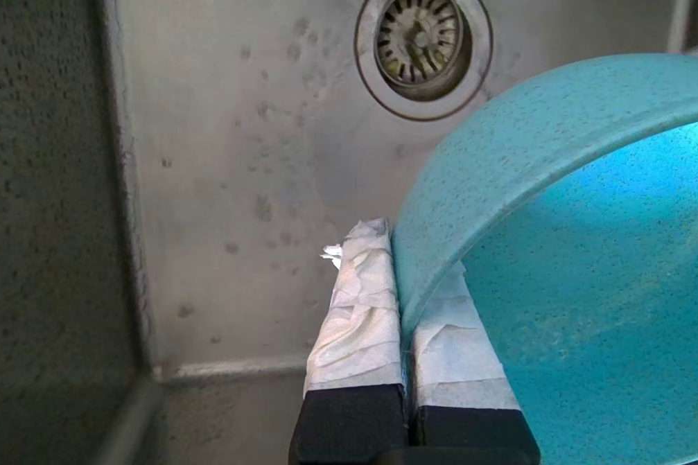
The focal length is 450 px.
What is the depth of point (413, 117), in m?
0.378
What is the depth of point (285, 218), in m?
0.377
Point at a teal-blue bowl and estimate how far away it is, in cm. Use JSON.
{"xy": [600, 195], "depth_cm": 16.8}
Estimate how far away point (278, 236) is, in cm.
37.9
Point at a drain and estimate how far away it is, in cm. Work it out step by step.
Pixel: (425, 47)
Edge pixels: (357, 60), (489, 60)
Size in pixels = 489 - 357 = 132 px
Real size ≈ 11.3 cm
Distance from the camera = focal length × real size / size in pixels = 450 × 11.3 / 132 = 38.5 cm
